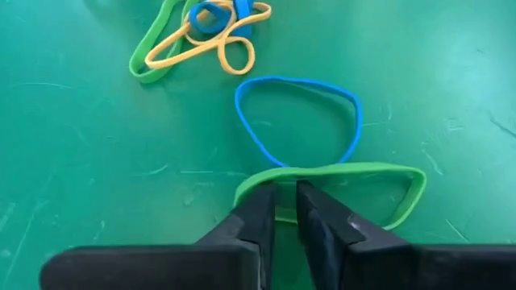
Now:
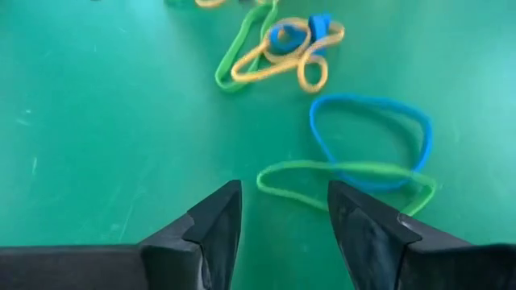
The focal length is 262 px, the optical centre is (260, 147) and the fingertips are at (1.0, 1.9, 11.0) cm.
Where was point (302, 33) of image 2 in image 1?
[227, 13]
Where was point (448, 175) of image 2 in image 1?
[383, 151]
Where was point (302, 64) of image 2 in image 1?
[222, 45]
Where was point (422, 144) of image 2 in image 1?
[355, 122]
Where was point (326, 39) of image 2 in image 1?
[249, 19]
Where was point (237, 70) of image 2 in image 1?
[153, 56]
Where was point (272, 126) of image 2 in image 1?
[195, 115]
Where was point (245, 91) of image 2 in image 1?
[165, 79]
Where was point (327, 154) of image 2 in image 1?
[258, 143]
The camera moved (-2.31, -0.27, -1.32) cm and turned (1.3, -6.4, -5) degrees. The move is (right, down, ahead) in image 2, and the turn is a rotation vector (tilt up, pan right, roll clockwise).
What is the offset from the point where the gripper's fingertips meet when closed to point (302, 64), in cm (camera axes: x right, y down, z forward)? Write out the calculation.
Match in image 1: (222, 45)
Lens distortion: small
Without the rotation = (222, 45) rotated by (-1.3, 6.4, 5) degrees = (260, 51)
Disparity in x = 260 - 302 = -42 px
Pixels from centre = 260 - 260 = 0 px
Depth = (focal length · move right - pixels from centre · move ahead) / disparity = (262 · (-2.31) - 0 · (-1.32)) / (-42) = (-605.22 - 0) / (-42) = -605.22 / (-42) = 14.4 cm
Right of the camera = (x - centre x) · depth / focal length = (302 - 260) · 14.4 / 262 = 2.3 cm
Down from the camera = (y - centre y) · depth / focal length = (64 - 147) · 14.4 / 262 = -4.6 cm
Offset = (right, down, depth) - fingertips = (2.3, -4.6, 14.4) - (1.0, 1.9, 11.0) = (1.3, -6.5, 3.4) cm
Between the fingers? no
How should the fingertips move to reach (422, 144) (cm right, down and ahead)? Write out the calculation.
Match in image 1: (355, 122)
Lens distortion: small
Without the rotation = (355, 122) rotated by (-1.3, 6.4, 5) degrees = (391, 137)
Disparity in x = 391 - 422 = -31 px
Pixels from centre = 391 - 260 = 131 px
Depth = (focal length · move right - pixels from centre · move ahead) / disparity = (262 · (-2.31) - 131 · (-1.32)) / (-31) = (-605.22 - (-172.92)) / (-31) = -432.3 / (-31) = 13.9 cm
Right of the camera = (x - centre x) · depth / focal length = (422 - 260) · 13.9 / 262 = 8.6 cm
Down from the camera = (y - centre y) · depth / focal length = (144 - 147) · 13.9 / 262 = -0.2 cm
Offset = (right, down, depth) - fingertips = (8.6, -0.2, 13.9) - (1.0, 1.9, 11.0) = (7.6, -2.1, 2.9) cm
Between the fingers? no
